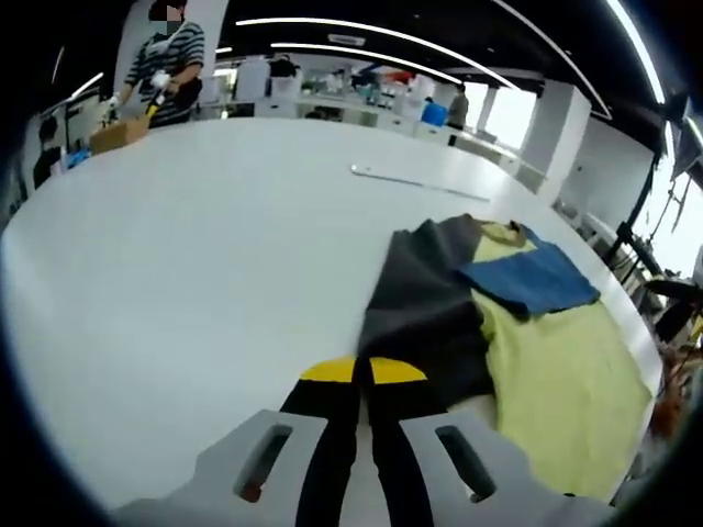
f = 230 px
[request] the depth at point (282, 250)?
A: 15.1 inches
B: 7.9 inches
[reply] B
[request] Checking: how far is point (468, 168) from my camera right now?
A: 24.9 inches
B: 49.3 inches
[reply] A
[request] Is point (220, 179) nearer to the camera than point (258, 243), or the other way round?
A: point (258, 243)
B: point (220, 179)
[reply] A
